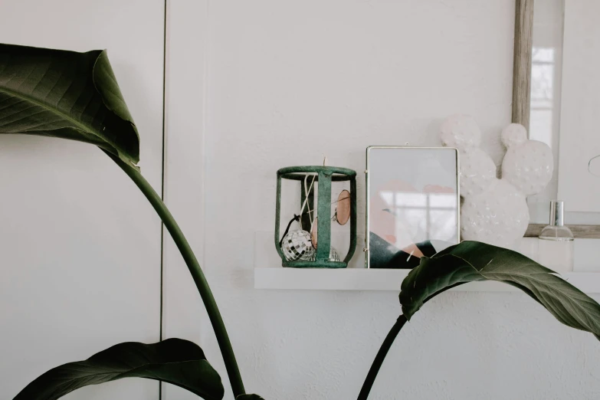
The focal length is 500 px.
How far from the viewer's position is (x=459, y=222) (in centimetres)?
93

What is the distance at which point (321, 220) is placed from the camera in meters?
0.88

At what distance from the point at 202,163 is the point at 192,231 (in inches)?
5.4

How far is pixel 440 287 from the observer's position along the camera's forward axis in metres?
0.64

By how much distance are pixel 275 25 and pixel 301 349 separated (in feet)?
2.18

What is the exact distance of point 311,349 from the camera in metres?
1.01

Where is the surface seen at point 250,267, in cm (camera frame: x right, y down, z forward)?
(-10, 14, 101)

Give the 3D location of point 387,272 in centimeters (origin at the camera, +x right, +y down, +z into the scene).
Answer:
(15, 13, 89)

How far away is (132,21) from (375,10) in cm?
50

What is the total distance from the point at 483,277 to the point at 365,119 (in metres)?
0.49

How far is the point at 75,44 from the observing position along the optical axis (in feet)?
3.29

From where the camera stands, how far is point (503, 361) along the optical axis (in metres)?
1.02

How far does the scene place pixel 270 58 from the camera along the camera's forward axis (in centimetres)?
103

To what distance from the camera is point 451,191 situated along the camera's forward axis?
0.93 metres

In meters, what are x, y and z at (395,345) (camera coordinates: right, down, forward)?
(0.19, 0.29, 1.02)

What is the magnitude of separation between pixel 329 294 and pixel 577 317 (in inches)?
20.0

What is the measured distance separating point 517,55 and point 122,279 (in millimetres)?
915

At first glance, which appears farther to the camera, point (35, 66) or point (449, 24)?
point (449, 24)

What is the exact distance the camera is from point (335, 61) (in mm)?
1035

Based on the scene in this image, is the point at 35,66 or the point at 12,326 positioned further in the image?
the point at 12,326
